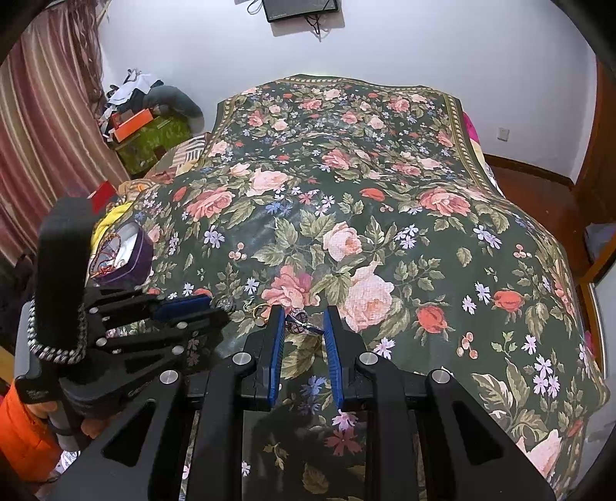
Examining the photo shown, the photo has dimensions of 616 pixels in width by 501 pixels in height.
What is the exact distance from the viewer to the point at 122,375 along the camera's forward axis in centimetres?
8.7

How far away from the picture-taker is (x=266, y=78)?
1.182 m

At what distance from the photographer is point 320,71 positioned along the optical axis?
1.091 meters

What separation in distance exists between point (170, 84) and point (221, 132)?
137.2cm

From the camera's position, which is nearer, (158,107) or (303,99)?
(303,99)

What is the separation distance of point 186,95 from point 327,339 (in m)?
1.801

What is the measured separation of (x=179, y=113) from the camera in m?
1.330

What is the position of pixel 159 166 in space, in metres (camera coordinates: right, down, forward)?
(-0.708, -0.444, 0.989)

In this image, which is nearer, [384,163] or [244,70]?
[384,163]

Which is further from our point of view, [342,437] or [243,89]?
[243,89]

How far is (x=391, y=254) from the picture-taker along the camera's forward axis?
6.39 inches

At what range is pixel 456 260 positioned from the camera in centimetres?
13.6

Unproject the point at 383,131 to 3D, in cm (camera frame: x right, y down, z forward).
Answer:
(20.1, -30.0, 49.6)

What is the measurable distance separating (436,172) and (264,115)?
469mm

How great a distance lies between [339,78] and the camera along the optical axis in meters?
0.618

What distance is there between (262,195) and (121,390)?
231 mm

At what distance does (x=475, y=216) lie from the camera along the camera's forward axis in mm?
164

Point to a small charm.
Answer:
[299,322]
